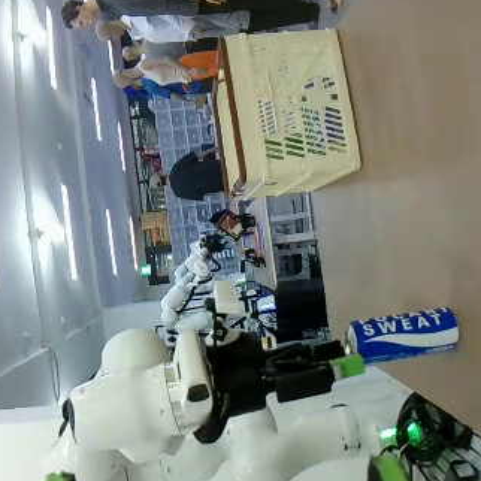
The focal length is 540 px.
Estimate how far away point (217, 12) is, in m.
3.063
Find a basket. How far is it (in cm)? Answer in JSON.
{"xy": [287, 114], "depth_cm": 80.8}
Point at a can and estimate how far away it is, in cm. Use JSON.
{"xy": [405, 332], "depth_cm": 55.7}
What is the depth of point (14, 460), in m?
2.246
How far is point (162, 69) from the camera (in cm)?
431.7
